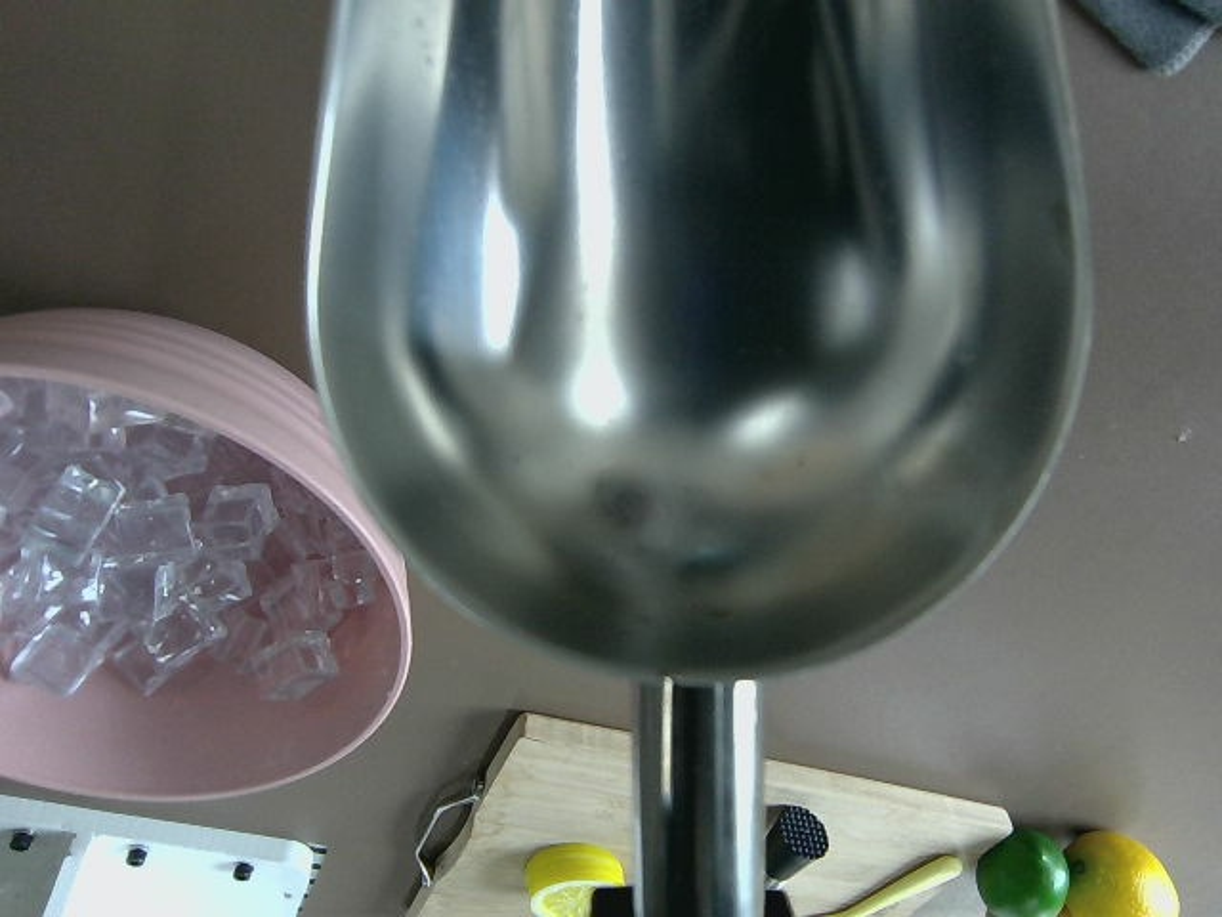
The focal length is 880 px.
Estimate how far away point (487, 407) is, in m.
0.135
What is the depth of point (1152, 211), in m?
0.321
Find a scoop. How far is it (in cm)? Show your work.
Position in the image: (697, 291)
Endpoints: (348, 458), (1049, 458)
Span in the image = 1049 - 348 = 701 px
Physical span ≈ 11.0 cm
Depth = focal length · physical span / span in the image = 880 · 11.0 / 701 = 13.8 cm
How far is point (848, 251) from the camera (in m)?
0.141
